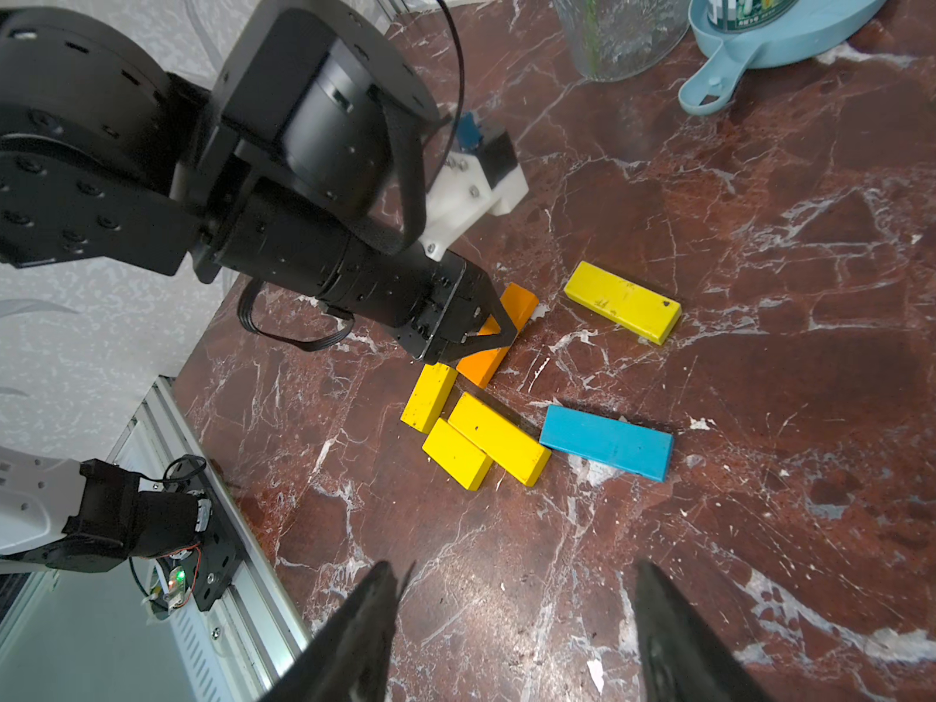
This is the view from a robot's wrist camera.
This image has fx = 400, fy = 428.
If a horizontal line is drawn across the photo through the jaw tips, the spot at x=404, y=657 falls below it.
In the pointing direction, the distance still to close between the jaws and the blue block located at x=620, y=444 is 15.4 cm.
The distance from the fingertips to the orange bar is 26.9 cm.
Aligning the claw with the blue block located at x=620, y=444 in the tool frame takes 7.3 cm right and 8.6 cm down.
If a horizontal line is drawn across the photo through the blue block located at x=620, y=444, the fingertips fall below it.
